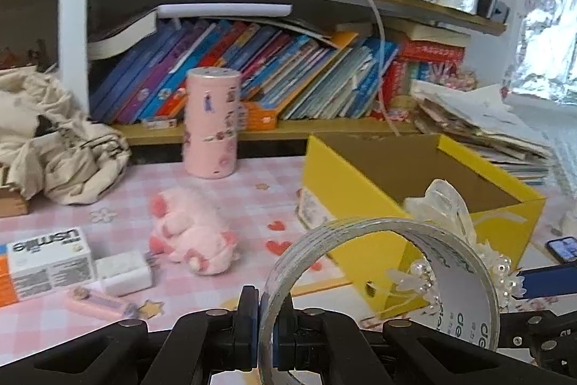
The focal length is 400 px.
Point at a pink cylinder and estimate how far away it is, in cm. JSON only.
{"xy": [211, 88], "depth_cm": 55.4}
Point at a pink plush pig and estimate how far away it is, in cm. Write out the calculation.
Position in the image: (190, 232)
Edge pixels: (151, 211), (233, 251)
Apparent span = √((233 − 151)² + (251 − 211)²) = 91 px
True span ≈ 9.5 cm
Depth = focal length × true span ÷ apparent span = 400 × 9.5 ÷ 91 = 41.8 cm
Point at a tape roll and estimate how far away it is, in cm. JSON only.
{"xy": [468, 317], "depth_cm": 13.8}
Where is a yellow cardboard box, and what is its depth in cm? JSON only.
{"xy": [353, 177], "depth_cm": 41.3}
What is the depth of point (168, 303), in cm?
37.5
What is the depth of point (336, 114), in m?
0.841
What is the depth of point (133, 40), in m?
0.584
